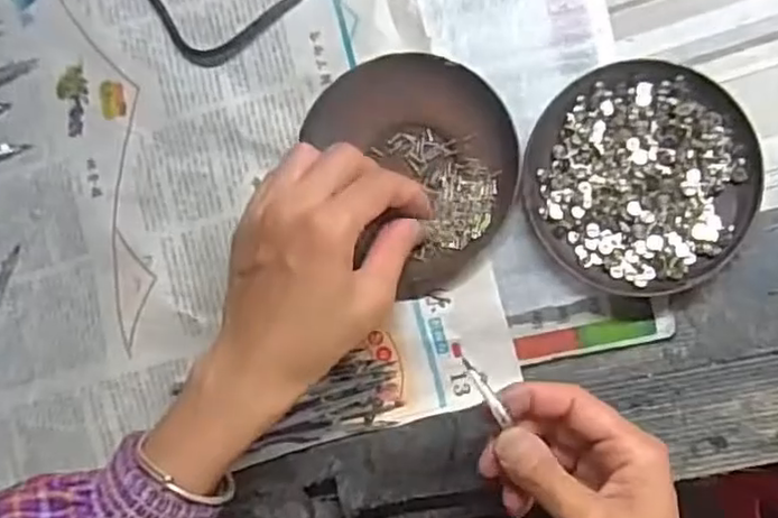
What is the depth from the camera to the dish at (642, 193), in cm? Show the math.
Edges: (520, 181), (764, 181)
Real span across the view ≈ 12.5 cm
Span in the image = 764 - 520 = 244 px
Focal length ≈ 730 px
Depth = focal length * real span / span in the image = 730 * 12.5 / 244 = 37.4 cm
